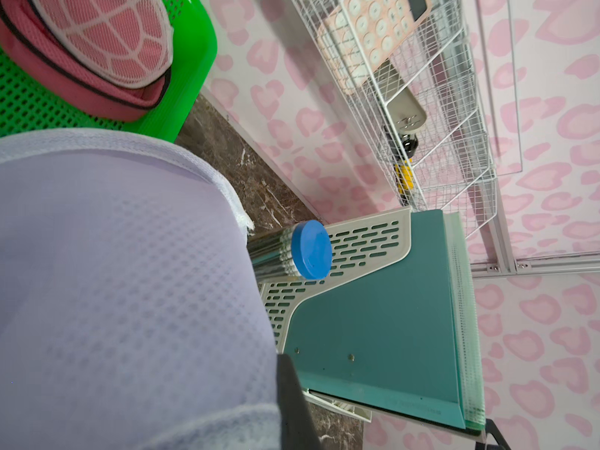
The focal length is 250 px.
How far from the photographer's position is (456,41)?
34.6 centimetres

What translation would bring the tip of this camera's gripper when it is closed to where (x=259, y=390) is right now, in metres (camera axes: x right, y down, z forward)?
(-0.001, -0.006, -0.024)

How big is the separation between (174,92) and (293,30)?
0.215 metres

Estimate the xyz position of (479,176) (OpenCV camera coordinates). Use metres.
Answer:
(0.328, -0.085, 0.506)

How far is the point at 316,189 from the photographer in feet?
2.245

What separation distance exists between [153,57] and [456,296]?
49.9cm

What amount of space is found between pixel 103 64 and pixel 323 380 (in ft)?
1.546

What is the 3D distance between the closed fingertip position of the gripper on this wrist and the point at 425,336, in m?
0.249

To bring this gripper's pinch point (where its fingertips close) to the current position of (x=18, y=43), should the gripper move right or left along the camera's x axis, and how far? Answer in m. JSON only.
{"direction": "left", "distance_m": 0.285}

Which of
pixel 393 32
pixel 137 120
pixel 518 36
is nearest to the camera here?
pixel 393 32

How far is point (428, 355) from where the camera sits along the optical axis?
27.7 centimetres

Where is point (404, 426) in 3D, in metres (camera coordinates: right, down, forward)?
(0.288, 0.531, 0.746)

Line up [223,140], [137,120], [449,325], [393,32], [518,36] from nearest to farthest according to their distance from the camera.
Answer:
[449,325]
[393,32]
[137,120]
[518,36]
[223,140]

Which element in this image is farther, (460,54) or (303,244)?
(460,54)

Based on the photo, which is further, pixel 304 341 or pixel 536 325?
pixel 536 325

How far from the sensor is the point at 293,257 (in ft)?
0.960

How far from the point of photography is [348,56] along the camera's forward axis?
0.292m

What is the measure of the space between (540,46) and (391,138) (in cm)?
24.9

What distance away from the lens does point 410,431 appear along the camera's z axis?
733 mm

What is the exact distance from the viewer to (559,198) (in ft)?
1.920

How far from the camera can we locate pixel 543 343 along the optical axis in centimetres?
68.2

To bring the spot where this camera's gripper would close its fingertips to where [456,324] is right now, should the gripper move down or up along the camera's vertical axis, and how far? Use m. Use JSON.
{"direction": "down", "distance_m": 0.049}

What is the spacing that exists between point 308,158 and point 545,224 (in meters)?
0.566

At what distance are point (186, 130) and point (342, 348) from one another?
1.338ft

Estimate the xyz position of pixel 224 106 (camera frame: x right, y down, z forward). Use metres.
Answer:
(-0.161, -0.232, 0.510)

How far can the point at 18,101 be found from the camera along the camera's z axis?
0.820 feet

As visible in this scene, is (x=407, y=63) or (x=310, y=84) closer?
(x=407, y=63)
